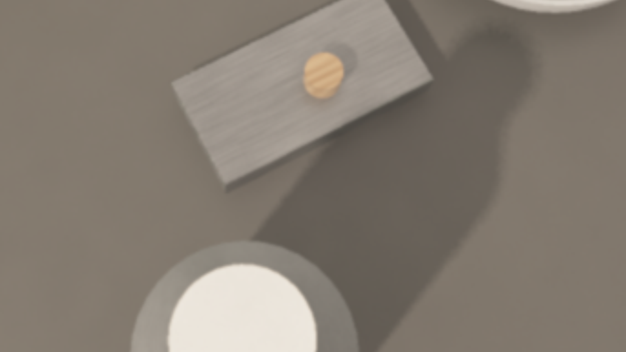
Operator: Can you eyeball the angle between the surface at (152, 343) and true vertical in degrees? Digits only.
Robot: 28
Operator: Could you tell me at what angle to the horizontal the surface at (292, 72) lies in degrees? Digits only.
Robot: 0
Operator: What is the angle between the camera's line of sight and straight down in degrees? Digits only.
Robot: 15
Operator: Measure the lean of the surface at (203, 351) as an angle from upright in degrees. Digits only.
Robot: 90
